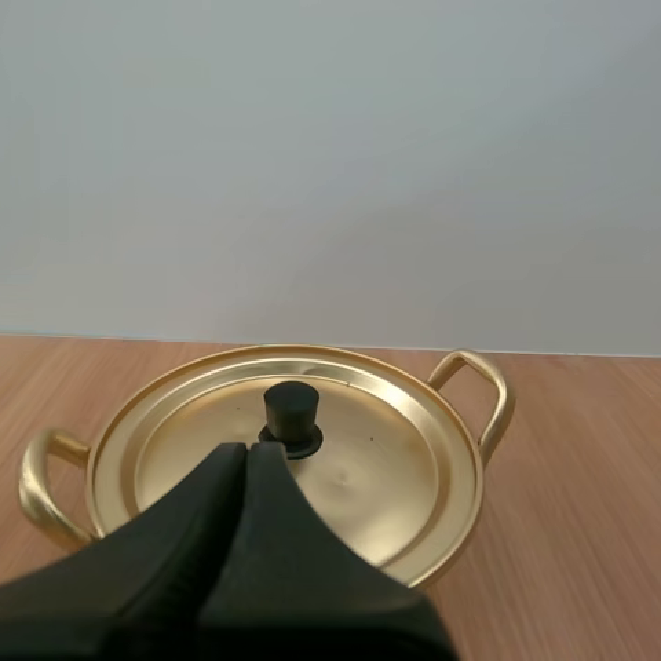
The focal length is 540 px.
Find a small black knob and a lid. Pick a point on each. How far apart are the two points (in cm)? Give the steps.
Small black knob: at (291, 400), depth ≈ 22.0 cm
Lid: at (391, 474), depth ≈ 22.2 cm
Difference across the image ≈ 5.2 cm
Depth difference = 22.2 − 22.0 = 0.2 cm
Total distance = √(difference across the image² + depth difference²) = √(5.2² + 0.2²) = 5.2 cm
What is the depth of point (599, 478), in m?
0.321
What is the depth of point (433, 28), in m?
0.331
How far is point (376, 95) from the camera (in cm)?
35.1
